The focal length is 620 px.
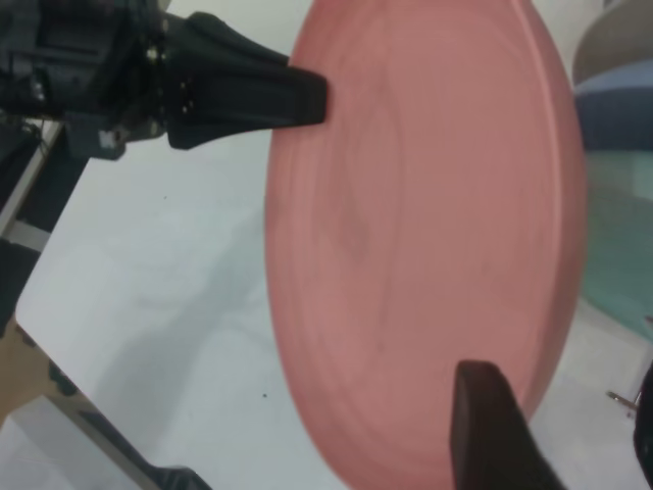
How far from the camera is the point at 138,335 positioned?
655 mm

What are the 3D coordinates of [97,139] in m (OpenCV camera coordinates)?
(-0.100, -0.050, 0.279)

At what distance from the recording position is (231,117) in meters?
0.311

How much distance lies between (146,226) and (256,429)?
1.012ft

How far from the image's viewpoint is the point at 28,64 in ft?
0.859

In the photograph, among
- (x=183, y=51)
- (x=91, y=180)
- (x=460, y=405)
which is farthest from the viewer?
(x=91, y=180)

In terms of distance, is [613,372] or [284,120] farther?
[613,372]

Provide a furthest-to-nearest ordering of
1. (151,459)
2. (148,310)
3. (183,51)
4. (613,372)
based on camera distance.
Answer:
(148,310)
(151,459)
(613,372)
(183,51)

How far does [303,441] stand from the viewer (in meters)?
0.477

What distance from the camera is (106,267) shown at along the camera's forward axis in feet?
2.422

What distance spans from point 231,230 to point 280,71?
1.085ft

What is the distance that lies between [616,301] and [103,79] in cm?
26.5

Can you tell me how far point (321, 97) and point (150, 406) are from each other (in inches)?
15.82

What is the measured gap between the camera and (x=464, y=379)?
0.115 metres

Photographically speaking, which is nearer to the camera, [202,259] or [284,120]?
[284,120]

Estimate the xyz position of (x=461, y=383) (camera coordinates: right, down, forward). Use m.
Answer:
(0.026, 0.025, 0.115)

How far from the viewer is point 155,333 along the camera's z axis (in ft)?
2.093

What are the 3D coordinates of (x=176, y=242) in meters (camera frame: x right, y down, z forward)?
(-0.157, -0.008, 0.671)

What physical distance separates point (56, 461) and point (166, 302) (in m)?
0.726

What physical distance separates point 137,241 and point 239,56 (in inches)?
18.11

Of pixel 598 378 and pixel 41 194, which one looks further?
pixel 41 194

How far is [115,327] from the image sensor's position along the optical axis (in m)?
0.686

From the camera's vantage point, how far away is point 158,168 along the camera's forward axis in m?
0.745
